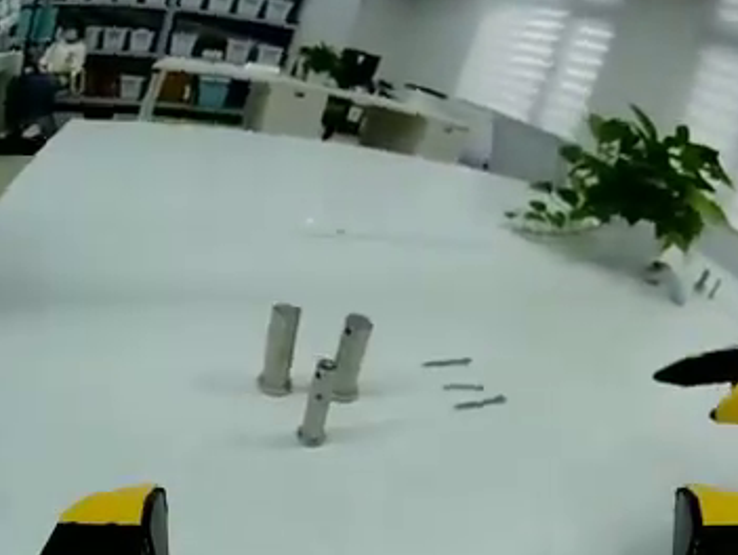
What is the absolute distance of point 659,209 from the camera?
0.784 m

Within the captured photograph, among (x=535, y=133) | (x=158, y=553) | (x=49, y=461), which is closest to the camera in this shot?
(x=158, y=553)

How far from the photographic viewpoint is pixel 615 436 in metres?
0.347

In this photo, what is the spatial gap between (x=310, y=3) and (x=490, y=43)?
2182mm

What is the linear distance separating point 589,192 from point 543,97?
106.29 inches

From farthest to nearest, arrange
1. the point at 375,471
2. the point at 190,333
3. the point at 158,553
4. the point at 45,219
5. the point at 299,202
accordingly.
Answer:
the point at 299,202 → the point at 45,219 → the point at 190,333 → the point at 375,471 → the point at 158,553

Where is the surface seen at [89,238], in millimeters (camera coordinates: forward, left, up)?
(413, 304, 45)

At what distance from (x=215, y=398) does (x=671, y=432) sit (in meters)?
0.441

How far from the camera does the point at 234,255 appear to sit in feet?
1.537

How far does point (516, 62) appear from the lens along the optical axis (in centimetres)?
334.0

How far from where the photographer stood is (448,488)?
10.36 inches

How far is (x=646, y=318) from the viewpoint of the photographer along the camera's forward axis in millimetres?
649

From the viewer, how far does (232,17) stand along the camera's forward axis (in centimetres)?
416.9

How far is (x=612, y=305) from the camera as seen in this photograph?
64.7cm

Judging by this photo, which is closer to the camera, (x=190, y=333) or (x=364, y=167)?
(x=190, y=333)

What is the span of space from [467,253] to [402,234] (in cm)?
10.3

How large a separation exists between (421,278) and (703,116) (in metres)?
2.570

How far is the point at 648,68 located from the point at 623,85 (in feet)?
0.760

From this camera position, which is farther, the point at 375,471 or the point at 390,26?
the point at 390,26

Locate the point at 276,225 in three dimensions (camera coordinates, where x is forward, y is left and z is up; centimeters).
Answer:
(56.3, 11.9, 6.7)

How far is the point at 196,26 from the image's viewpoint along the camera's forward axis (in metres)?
4.078

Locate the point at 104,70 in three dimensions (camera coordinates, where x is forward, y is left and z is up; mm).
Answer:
(3887, 2961, 2286)

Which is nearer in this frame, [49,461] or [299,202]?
[49,461]
